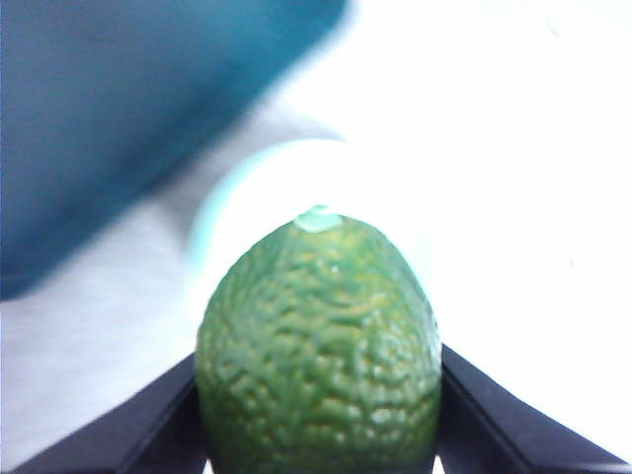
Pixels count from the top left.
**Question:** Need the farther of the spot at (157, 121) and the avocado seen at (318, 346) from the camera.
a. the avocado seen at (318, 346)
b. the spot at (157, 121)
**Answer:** b. the spot at (157, 121)

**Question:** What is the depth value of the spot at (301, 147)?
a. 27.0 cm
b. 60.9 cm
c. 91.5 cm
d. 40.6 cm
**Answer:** a. 27.0 cm

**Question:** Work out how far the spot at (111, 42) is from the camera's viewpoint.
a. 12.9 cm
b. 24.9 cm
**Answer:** b. 24.9 cm

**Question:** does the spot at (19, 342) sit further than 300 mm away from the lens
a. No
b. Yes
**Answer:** a. No

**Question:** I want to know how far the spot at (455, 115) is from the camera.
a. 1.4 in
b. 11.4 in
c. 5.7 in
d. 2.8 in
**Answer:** b. 11.4 in

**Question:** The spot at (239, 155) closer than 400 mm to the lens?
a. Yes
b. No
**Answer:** a. Yes

